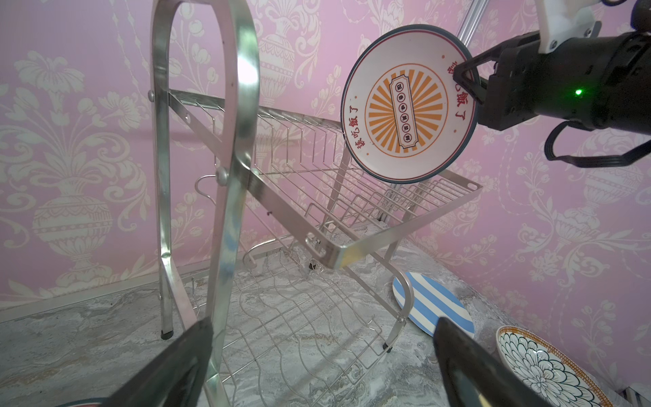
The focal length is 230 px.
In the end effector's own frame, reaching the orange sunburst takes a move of 12.3 centimetres right, 5.2 centimetres up and 30.2 centimetres forward.
